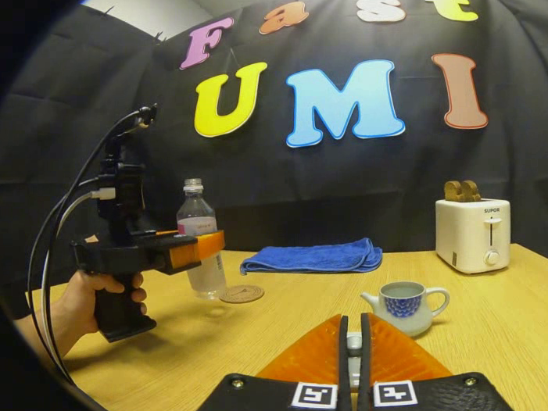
Operator: Estimate the camera's range to the spot at pixel (285, 50).
Robot: Its depth is about 75.9cm.
Operator: What's the as-the-crow-flies distance from the spot at pixel (522, 95) to the spot at pixel (324, 394)?
Robot: The distance is about 91.4cm.
Operator: Need the closer of the spot at pixel (522, 95) and the spot at pixel (184, 117) to the camera.
Robot: The spot at pixel (522, 95) sits closer.
Operator: i need the depth for the spot at pixel (222, 194)
Robot: Roughly 83.2cm from the viewpoint.
